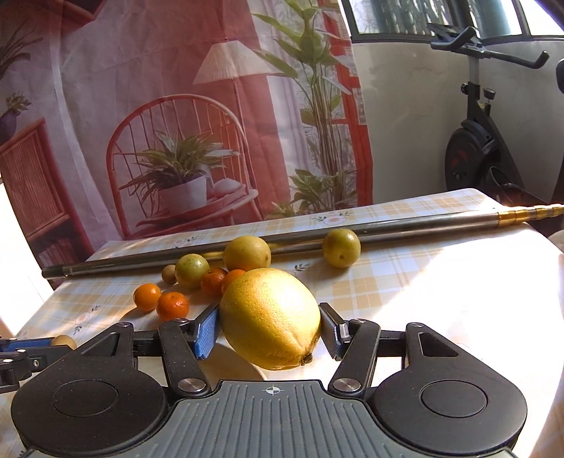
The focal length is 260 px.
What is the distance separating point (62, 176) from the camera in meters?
0.528

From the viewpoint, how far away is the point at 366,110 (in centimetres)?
113.1

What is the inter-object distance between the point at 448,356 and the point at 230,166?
750 millimetres

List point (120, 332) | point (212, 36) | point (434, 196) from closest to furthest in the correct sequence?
point (120, 332) → point (434, 196) → point (212, 36)

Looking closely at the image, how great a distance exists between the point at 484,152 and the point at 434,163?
18.96 inches

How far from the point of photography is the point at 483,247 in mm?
265

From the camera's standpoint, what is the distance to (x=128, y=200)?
0.650m

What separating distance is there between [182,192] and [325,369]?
63.8cm

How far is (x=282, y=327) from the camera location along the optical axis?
0.108 meters

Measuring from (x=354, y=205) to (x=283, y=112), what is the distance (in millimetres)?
457

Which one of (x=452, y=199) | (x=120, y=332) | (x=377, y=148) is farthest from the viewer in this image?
(x=377, y=148)

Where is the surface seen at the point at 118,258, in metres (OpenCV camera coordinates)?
(-0.278, 0.023, 0.428)

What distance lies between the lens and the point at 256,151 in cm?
76.3

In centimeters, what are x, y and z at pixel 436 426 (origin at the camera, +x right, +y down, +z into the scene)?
(3.5, 3.8, 3.7)

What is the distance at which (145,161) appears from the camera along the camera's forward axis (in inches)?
24.73

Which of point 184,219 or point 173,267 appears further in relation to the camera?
point 184,219

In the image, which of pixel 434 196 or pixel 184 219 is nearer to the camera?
pixel 434 196

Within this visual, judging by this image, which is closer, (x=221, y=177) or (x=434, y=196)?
(x=434, y=196)

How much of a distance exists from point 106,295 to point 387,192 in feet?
4.451

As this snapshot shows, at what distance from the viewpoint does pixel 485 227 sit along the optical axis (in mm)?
289

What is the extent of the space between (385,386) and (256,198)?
2.603 ft

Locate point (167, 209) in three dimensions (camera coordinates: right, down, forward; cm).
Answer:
(-29.2, -10.5, 70.6)

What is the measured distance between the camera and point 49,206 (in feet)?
1.745
